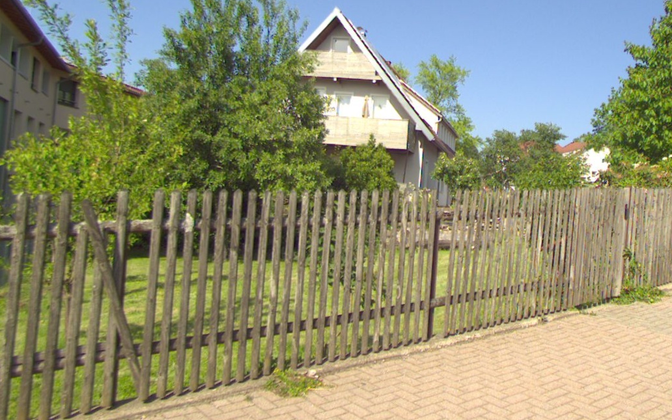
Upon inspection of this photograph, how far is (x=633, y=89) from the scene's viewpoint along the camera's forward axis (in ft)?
50.1

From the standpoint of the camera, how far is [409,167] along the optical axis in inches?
1342

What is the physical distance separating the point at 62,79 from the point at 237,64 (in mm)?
25840

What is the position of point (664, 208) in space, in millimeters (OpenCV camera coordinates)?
(4046, -18, 7553)

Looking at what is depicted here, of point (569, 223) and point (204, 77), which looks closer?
point (569, 223)

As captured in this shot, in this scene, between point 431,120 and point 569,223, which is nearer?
point 569,223

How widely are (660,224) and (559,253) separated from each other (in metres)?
2.23

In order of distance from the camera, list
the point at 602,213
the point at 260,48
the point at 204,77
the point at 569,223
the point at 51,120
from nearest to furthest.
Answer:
1. the point at 569,223
2. the point at 602,213
3. the point at 260,48
4. the point at 204,77
5. the point at 51,120

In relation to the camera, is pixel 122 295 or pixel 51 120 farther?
pixel 51 120

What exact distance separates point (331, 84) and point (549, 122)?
36.9 metres

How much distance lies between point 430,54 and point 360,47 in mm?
38284

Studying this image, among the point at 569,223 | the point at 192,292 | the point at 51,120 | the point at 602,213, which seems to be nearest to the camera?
the point at 569,223

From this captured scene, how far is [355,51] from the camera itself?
1374 inches

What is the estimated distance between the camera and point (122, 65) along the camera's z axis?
6.42 metres

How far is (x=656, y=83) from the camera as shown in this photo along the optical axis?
48.2ft

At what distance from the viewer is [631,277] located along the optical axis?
7093mm

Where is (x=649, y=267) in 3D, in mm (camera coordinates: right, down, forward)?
(3766, 669, 7424)

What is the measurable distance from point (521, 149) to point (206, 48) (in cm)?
5561

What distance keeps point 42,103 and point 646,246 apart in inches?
1489

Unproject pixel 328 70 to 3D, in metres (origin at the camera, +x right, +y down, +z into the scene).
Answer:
(-0.33, -7.14, 34.28)

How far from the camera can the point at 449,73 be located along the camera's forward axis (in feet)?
236

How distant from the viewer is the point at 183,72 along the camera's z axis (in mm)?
17452

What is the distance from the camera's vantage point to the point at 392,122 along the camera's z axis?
31.5m
